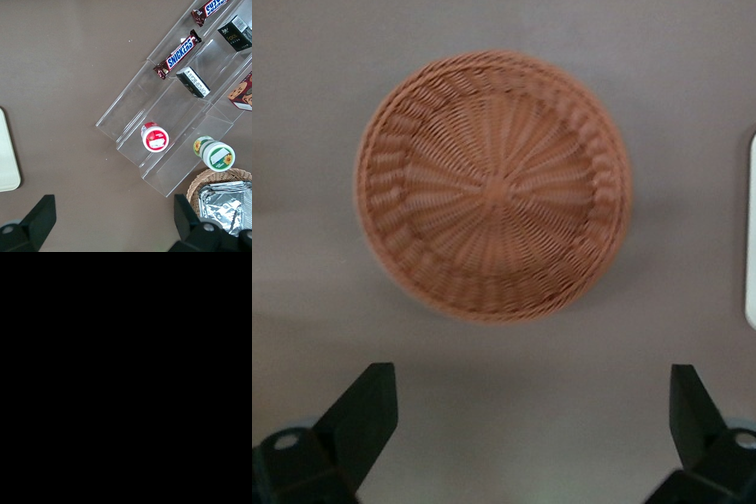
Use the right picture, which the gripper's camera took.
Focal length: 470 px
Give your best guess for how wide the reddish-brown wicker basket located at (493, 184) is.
28.8 cm
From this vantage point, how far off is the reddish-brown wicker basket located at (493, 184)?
53.6 cm
